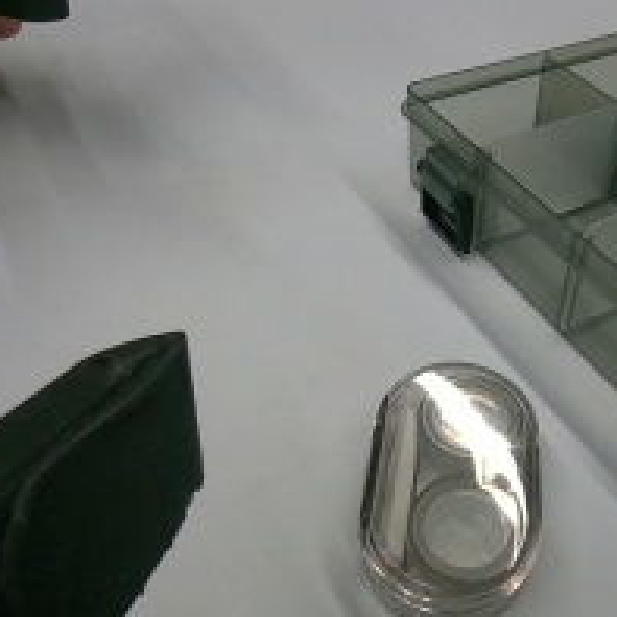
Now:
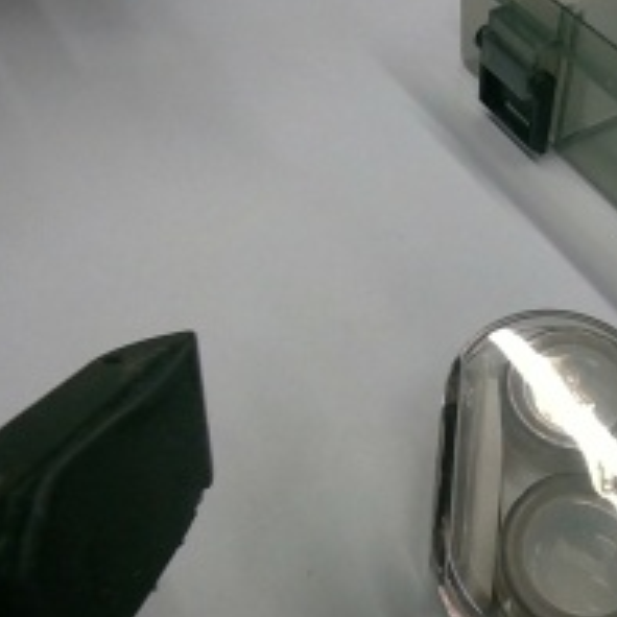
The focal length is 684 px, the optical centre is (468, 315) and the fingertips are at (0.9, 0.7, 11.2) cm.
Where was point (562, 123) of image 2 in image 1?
[481, 231]
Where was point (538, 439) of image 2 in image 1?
[441, 450]
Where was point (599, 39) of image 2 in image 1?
[501, 172]
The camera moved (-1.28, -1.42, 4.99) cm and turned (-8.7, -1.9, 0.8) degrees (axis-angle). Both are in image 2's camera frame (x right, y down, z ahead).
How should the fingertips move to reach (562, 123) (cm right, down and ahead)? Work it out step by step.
Match in image 1: (481, 231)
Lens distortion: small
Without the rotation = (481, 231) rotated by (8.7, 1.9, -0.8) degrees = (503, 122)
Parallax in x = 503 - 562 = -59 px
Pixels from centre = 503 - 468 = 35 px
Depth = (focal length * move right - pixels from centre * move ahead) / parallax = (684 * (-1.28) - 35 * 4.99) / (-59) = (-875.52 - 174.65) / (-59) = -1050.17 / (-59) = 17.8 cm
Right of the camera = (x - centre x) * depth / focal length = (562 - 468) * 17.8 / 684 = 2.4 cm
Down from the camera = (y - centre y) * depth / focal length = (123 - 315) * 17.8 / 684 = -5.0 cm
From the fingertips = (right, down, depth) - fingertips = (2.4, -5.0, 17.8) - (0.9, 0.7, 11.2) = (1.5, -5.7, 6.6) cm
If I closed now, would that point be between the fingertips? no
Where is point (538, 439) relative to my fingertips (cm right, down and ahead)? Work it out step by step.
Match in image 1: (441, 450)
Lens distortion: small
Without the rotation = (441, 450) rotated by (8.7, 1.9, -0.8) degrees = (465, 345)
Parallax in y = 345 - 439 = -94 px
Pixels from centre = 345 - 315 = 30 px
Depth = (focal length * move down - pixels from centre * move ahead) / parallax = (684 * (-1.42) - 30 * 4.99) / (-94) = (-971.28 - 149.7) / (-94) = -1120.98 / (-94) = 11.9 cm
Right of the camera = (x - centre x) * depth / focal length = (538 - 468) * 11.9 / 684 = 1.2 cm
Down from the camera = (y - centre y) * depth / focal length = (439 - 315) * 11.9 / 684 = 2.2 cm
From the fingertips = (right, down, depth) - fingertips = (1.2, 2.2, 11.9) - (0.9, 0.7, 11.2) = (0.3, 1.5, 0.7) cm
If I closed now, would that point be between the fingertips? maybe
